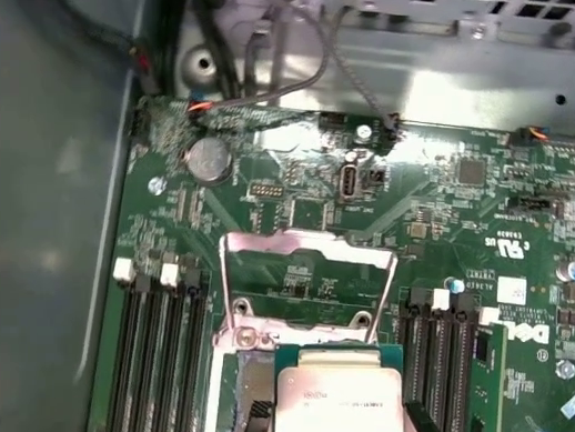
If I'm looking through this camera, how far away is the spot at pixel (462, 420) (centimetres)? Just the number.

18.5

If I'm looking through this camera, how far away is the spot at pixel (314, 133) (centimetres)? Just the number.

21.0

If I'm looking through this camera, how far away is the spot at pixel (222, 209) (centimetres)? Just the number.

20.8

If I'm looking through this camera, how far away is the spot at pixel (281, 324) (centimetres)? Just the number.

18.9

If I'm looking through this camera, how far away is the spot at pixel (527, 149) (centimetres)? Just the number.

20.4

